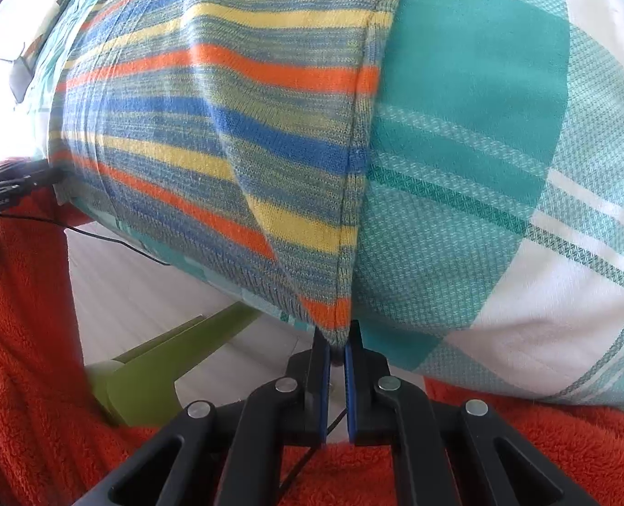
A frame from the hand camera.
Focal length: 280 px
Question: What's the spatial distance between the spot at (223, 283) and the spot at (369, 226) (centimetres)? A rough figure will do. Number only.
Answer: 9

Question: Give me the range from the camera to the spot at (453, 370). I need it in centimetres. A rough figure will do. Number only.
Answer: 12

Question: Along the viewing direction, how far away is the spot at (557, 309) (centimetres)? A rough figure will do. Number only.
Answer: 6

Question: Estimate how far from the lens the spot at (140, 65) is. I need it in centimetres. A rough figure will do. Number only.
Answer: 11

Question: nearer the camera? the spot at (223, 283) or the spot at (317, 381)
Answer: spot at (317, 381)

Question: What distance separates the spot at (369, 226) from the camera (centimetres)? A rough figure will do. Number only.
Answer: 9

